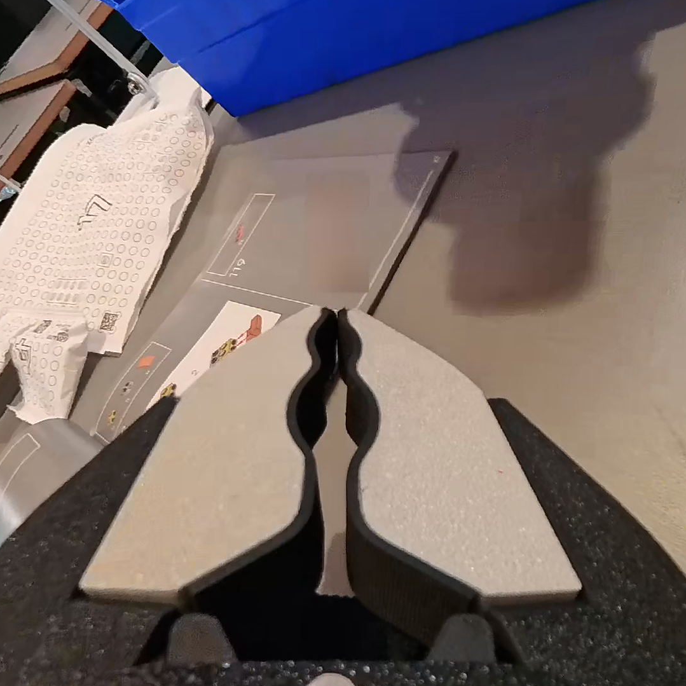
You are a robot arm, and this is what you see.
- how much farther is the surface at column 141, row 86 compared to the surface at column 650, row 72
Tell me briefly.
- Close to 27 centimetres.
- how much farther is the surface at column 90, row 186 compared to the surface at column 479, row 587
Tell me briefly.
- Close to 32 centimetres.
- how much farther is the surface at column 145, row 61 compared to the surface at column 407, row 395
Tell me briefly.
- Close to 176 centimetres.
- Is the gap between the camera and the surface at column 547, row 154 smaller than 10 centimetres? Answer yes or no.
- No.
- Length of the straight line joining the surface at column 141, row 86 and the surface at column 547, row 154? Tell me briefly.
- About 40 centimetres, straight-line.
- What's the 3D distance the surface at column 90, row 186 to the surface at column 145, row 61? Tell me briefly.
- Looks like 181 centimetres.
